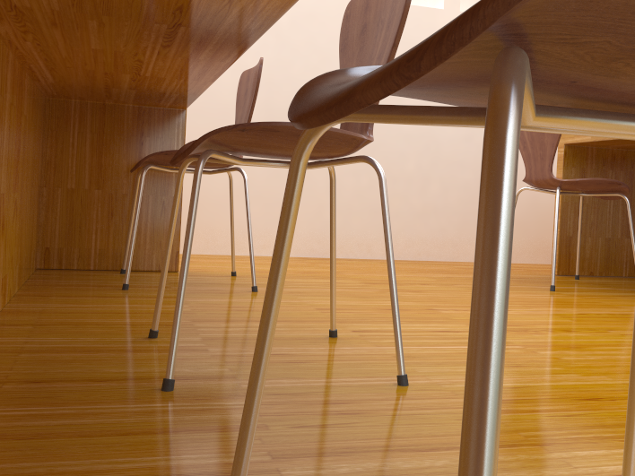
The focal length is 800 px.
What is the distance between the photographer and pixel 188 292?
7.33ft

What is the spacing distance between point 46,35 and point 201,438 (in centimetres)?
89

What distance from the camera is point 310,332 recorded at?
66.6 inches

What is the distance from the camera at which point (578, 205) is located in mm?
3331

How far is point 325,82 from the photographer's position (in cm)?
53

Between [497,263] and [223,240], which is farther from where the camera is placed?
[223,240]

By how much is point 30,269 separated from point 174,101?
0.67 metres

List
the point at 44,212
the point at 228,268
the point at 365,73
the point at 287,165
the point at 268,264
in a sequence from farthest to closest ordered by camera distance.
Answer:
the point at 268,264 → the point at 228,268 → the point at 44,212 → the point at 287,165 → the point at 365,73

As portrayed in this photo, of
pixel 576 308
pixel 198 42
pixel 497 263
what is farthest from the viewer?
pixel 576 308

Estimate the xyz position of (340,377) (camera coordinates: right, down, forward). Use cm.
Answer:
(4, 22, 128)

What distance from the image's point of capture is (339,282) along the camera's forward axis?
2.66 meters

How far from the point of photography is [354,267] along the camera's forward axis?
325 cm

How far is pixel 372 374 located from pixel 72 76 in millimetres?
1207

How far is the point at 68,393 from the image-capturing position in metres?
1.12

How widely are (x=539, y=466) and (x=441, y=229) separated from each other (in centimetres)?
295

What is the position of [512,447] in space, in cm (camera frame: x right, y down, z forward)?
(23, 25, 95)

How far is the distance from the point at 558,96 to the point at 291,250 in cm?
322

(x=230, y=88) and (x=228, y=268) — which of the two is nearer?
(x=228, y=268)

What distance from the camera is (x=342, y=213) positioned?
3.68 meters

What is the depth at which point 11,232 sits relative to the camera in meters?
1.90

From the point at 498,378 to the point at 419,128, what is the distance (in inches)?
140

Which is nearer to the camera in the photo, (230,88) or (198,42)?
(198,42)

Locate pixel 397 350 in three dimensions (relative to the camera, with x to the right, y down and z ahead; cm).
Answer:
(13, 18, 125)
